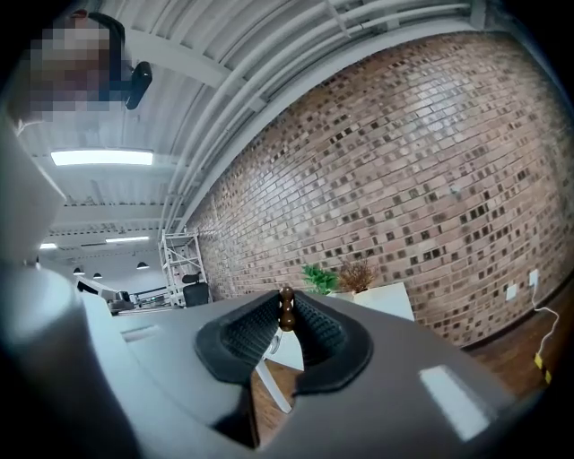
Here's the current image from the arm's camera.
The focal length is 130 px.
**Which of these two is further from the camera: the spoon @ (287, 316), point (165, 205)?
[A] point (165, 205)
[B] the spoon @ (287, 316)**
[A]

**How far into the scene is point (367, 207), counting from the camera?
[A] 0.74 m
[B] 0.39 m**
[A]

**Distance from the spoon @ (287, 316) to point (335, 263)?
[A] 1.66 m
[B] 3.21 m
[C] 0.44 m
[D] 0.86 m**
[D]

